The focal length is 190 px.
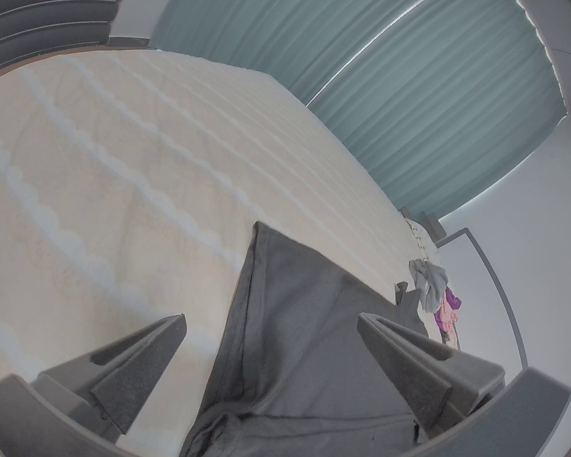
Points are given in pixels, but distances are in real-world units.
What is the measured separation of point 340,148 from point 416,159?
0.962 meters

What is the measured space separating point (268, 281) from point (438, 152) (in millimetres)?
1901

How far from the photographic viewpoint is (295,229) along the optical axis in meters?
0.265

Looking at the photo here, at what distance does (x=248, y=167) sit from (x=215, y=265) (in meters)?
0.163

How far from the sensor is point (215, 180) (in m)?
0.205

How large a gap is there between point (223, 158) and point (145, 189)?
12.2cm

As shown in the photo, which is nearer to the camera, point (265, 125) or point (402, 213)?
point (265, 125)

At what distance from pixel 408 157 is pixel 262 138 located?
1.600 meters

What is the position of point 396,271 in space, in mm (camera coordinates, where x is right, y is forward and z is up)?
(342, 524, -130)

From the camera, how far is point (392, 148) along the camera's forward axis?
4.593 feet

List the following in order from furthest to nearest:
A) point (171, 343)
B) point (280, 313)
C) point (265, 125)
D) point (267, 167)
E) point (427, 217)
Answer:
point (427, 217), point (265, 125), point (267, 167), point (280, 313), point (171, 343)

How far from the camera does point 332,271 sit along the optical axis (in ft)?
0.842

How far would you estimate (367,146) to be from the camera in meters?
1.438

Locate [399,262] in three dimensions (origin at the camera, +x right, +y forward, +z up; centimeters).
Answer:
(40.5, 60.2, -11.9)

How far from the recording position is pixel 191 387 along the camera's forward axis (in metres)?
0.094

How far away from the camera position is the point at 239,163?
253 mm

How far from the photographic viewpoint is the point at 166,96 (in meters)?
0.219

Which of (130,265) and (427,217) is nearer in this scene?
(130,265)

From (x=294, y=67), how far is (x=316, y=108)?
363 millimetres

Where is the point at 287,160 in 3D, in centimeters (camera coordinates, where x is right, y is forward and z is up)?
(0.5, 37.0, 13.9)

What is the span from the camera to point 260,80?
719mm

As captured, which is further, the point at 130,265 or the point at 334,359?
the point at 334,359

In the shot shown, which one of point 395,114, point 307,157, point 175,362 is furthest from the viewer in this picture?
point 395,114
